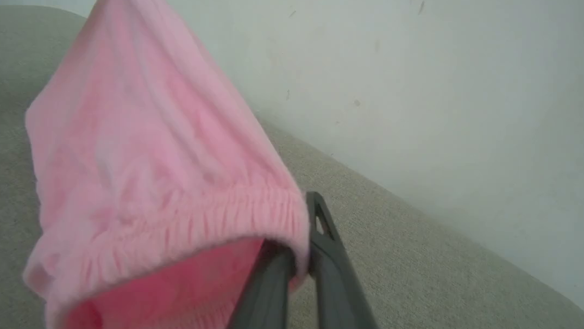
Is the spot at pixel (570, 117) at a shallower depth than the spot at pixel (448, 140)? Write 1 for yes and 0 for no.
1
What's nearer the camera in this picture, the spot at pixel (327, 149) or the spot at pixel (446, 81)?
The spot at pixel (446, 81)
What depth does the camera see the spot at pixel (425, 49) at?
About 34.3 centimetres
